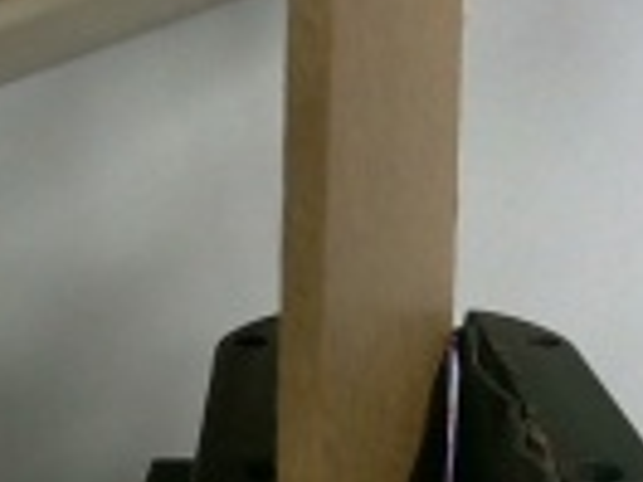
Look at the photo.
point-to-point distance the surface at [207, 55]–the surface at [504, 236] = 6 cm
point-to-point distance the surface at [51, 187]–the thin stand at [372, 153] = 11 cm
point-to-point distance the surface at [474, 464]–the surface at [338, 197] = 3 cm
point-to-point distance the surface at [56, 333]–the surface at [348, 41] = 10 cm
